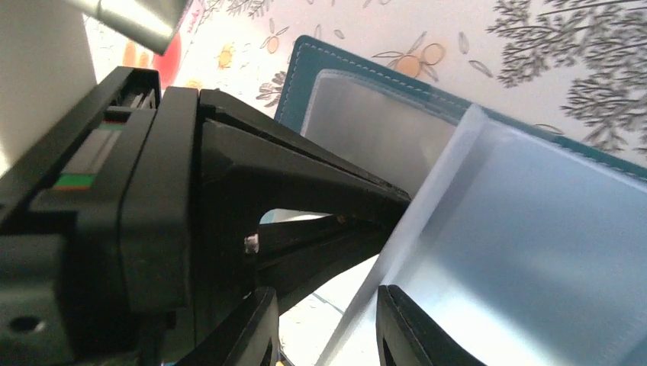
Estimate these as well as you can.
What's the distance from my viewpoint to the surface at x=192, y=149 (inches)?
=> That's 2.6 inches.
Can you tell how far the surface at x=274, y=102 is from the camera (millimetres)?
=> Close to 184 millimetres.
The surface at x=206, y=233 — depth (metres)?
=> Somewhere near 0.072 metres.
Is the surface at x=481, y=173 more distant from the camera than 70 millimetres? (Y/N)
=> Y
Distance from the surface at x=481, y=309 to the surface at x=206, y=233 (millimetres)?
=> ~92 millimetres
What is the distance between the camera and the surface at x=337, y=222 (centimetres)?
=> Its depth is about 12.0 centimetres.
